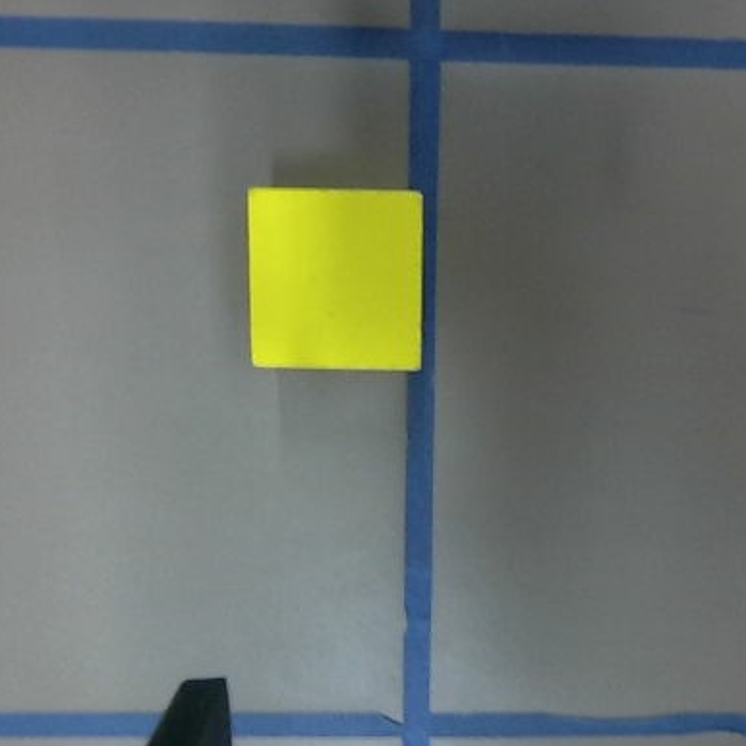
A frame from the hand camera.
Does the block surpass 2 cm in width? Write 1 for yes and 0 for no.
1

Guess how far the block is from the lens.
25.7 cm.

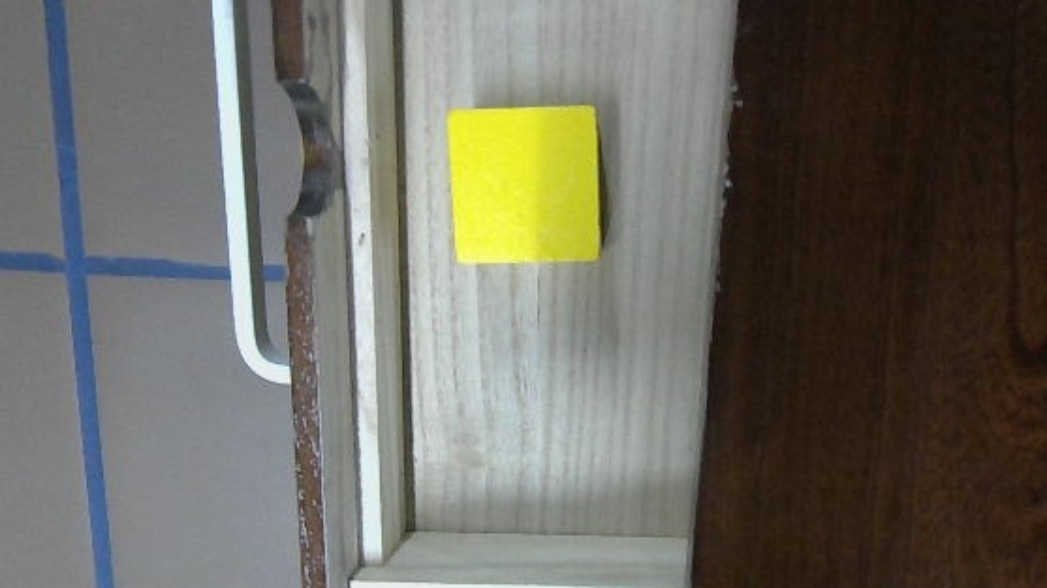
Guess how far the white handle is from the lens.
32.3 cm.

